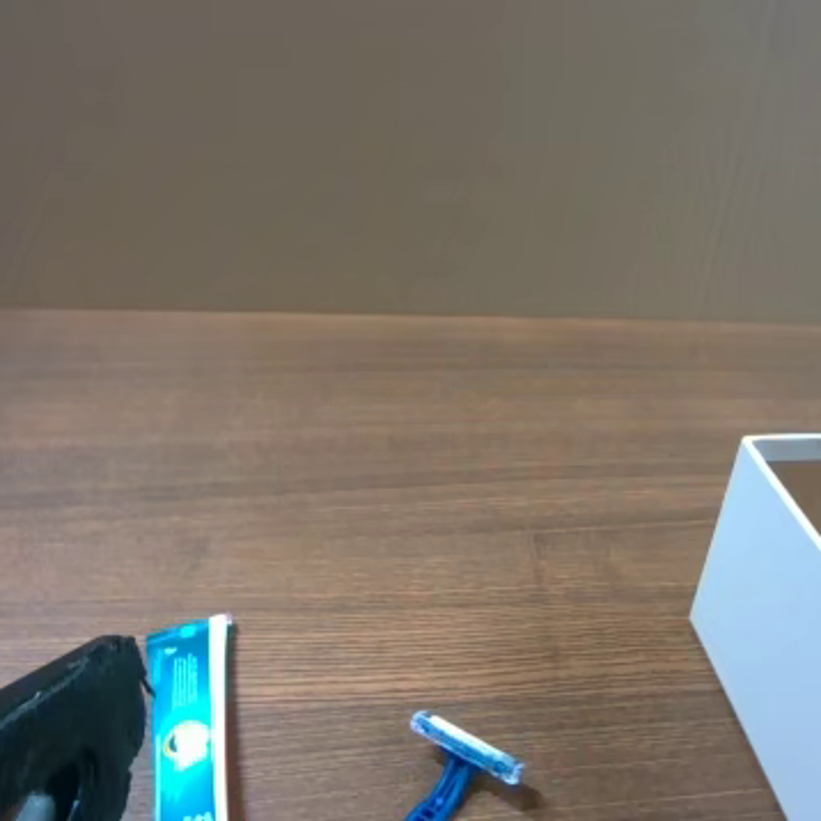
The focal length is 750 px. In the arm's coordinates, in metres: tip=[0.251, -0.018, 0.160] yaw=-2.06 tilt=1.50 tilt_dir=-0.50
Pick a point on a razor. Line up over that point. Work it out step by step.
Razor: pixel (466, 764)
Where the gripper would land: below the image
Error right in the image: about 0.001 m
Error up in the image: about 0.101 m
Image right, in the arm's axes = (cos(yaw), sin(yaw)) = (cos(-2.06), sin(-2.06)) = (-0.470, -0.883)
Image up, in the arm's axes = (-sin(yaw), cos(yaw)) = (0.883, -0.470)
Move = error right * image right + error up * image up = 0.001 * (-0.470, -0.883) + 0.101 * (0.883, -0.470) = (0.089, -0.048) m
New position = tip + move = (0.251, -0.018) + (0.089, -0.048) = (0.340, -0.066) m
Distance to move = sqrt(0.089^2 + (-0.048)^2) = 0.101 m
Lined up before the move (within 0.02 m)? 0.101 >= 0.02, so no
